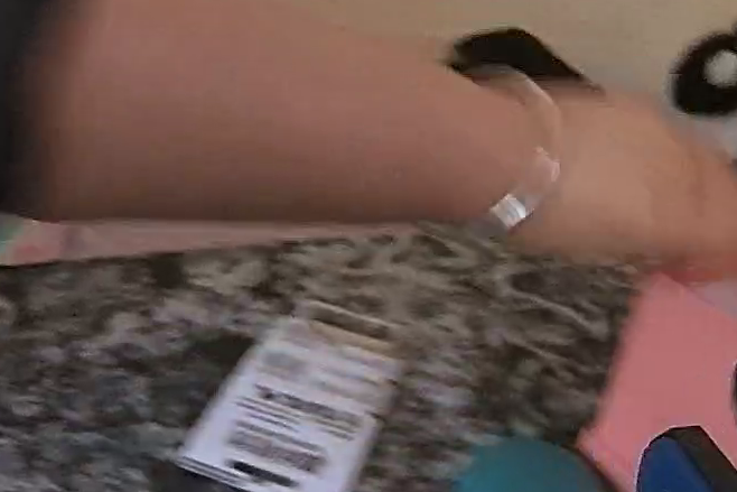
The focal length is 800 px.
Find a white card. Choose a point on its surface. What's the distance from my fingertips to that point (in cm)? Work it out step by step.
Where the fingertips would meet: pixel (277, 389), depth: about 13.1 cm
White card: pixel (289, 427), depth: about 40.8 cm
Forward = object depth - fingertip depth = 40.8 - 13.1 = 27.7 cm
Right of the fingertips: about 0.6 cm
Down from the fingertips: about 9.5 cm
Straight-line distance = sqrt(forward^2 + right^2 + down^2) = sqrt(27.7^2 + 0.6^2 + 9.5^2) = 29.3 cm
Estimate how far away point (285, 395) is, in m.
0.427
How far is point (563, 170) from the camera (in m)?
0.276
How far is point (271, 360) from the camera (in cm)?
45.2
